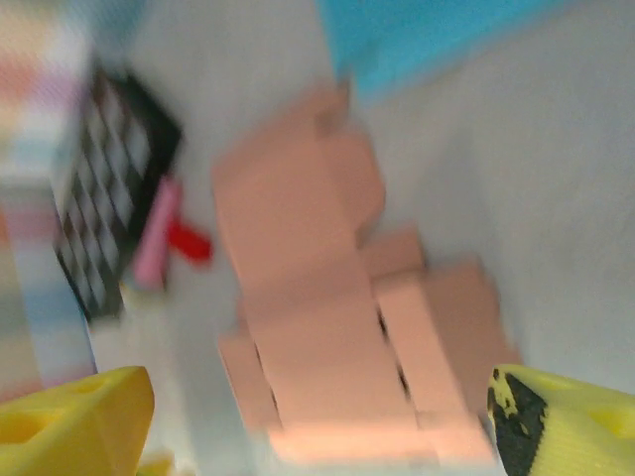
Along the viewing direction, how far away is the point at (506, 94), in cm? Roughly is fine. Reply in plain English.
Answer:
The point at (506, 94) is at a depth of 24cm.
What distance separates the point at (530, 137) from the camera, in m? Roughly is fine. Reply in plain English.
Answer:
The depth of the point at (530, 137) is 0.23m.
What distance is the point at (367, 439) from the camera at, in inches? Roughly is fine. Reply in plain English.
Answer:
The z-distance from the camera to the point at (367, 439) is 13in.
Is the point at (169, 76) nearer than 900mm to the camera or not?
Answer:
Yes.
